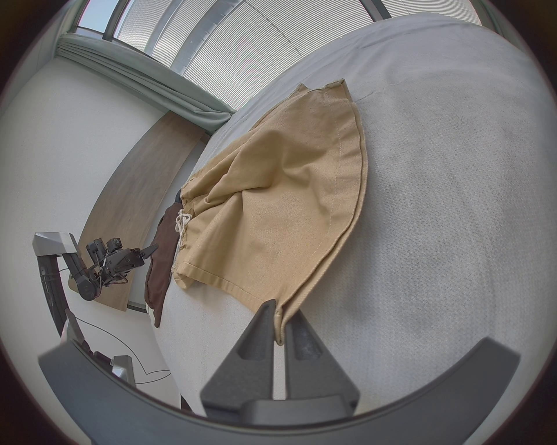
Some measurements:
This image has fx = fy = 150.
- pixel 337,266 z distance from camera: 9 cm
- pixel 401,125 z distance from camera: 9 cm
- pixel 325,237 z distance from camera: 10 cm
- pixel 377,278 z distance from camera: 7 cm
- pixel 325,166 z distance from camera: 12 cm
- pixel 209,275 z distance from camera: 15 cm
